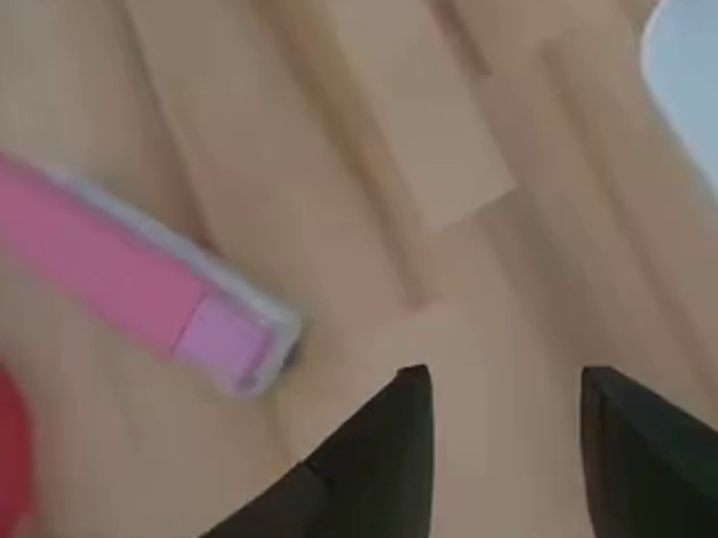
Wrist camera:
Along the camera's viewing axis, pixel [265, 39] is 14 in out.
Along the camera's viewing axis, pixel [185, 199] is 14 in out.
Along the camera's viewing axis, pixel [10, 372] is 15 in out.
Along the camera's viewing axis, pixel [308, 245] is 13 in out.
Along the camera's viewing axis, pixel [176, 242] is 14 in out.
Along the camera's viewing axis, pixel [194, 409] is 13 in out.
